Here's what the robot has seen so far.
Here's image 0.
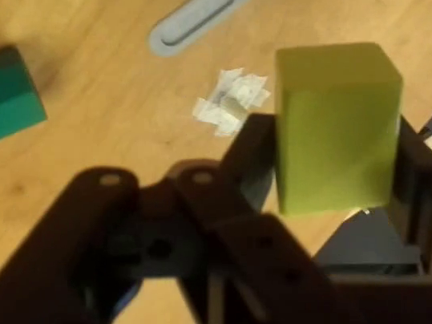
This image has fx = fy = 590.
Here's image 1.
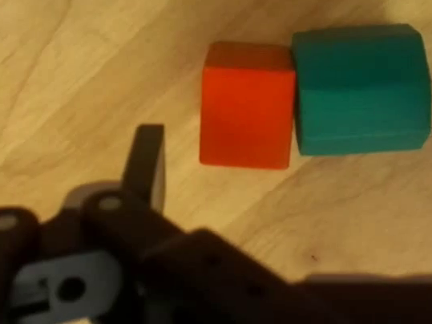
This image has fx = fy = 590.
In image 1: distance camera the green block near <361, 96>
About 6.7 inches.
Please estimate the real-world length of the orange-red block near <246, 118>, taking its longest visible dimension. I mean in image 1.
About 1.6 inches.
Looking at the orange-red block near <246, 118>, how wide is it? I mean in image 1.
About 1.1 inches.
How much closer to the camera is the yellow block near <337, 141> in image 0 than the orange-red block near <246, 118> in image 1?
1.5 inches.
